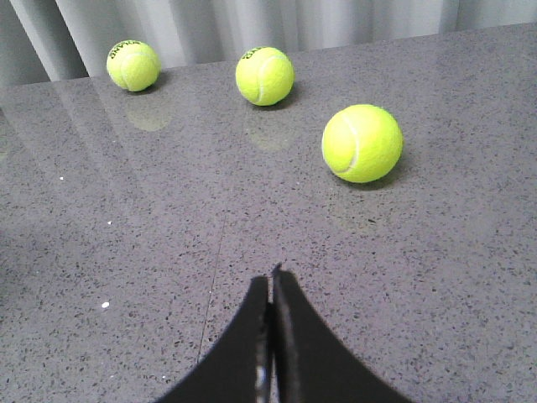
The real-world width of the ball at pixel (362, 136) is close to 6.6 cm.
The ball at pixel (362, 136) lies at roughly 33.0 cm from the camera.
